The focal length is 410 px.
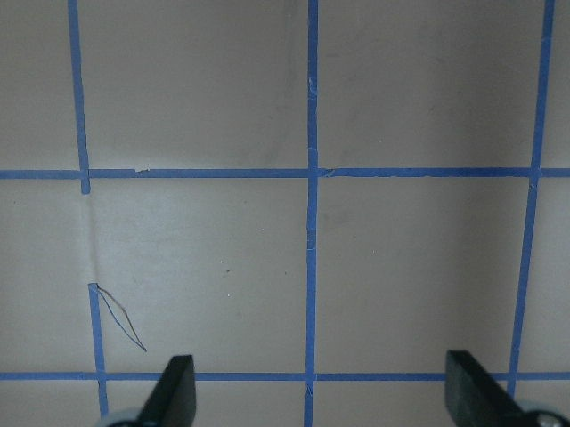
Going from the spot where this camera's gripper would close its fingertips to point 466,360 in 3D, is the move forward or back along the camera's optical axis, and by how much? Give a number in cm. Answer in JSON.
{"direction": "back", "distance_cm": 2.6}

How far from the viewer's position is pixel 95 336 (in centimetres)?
47.9

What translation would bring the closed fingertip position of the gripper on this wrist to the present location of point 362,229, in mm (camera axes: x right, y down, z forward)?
(72, -41, 296)

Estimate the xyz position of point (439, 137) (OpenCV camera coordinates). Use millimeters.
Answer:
(162, -81, 439)

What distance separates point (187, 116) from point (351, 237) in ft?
0.716

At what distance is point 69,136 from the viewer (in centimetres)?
43.9

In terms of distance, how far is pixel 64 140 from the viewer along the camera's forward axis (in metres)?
0.440

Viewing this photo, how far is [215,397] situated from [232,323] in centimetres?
9.7

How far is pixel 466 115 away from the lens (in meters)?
0.434

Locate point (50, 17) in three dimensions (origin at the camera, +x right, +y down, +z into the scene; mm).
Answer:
(-240, -200, 418)

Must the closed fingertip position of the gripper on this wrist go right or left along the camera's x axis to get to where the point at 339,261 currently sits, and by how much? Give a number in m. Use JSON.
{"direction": "right", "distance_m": 0.047}

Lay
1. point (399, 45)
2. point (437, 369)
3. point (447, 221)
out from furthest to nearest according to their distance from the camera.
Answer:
point (437, 369), point (447, 221), point (399, 45)

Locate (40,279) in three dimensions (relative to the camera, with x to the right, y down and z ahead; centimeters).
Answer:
(-27.9, 7.5, 46.7)

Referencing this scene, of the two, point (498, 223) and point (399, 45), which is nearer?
point (399, 45)

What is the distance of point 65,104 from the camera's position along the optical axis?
433 mm

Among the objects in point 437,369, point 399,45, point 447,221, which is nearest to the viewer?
point 399,45

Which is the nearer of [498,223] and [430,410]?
[498,223]

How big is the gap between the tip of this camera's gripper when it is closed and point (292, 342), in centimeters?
33.4

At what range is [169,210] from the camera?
0.453m

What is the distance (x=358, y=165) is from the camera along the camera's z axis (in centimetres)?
44.4

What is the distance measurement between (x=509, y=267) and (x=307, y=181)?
247 millimetres

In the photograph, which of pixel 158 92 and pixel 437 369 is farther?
pixel 437 369

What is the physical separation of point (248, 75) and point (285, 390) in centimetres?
36.0

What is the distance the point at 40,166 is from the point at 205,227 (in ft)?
0.615

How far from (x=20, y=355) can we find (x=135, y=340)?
0.459 ft

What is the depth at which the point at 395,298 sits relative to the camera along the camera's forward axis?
470 mm

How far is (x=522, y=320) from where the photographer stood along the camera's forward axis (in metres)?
0.475
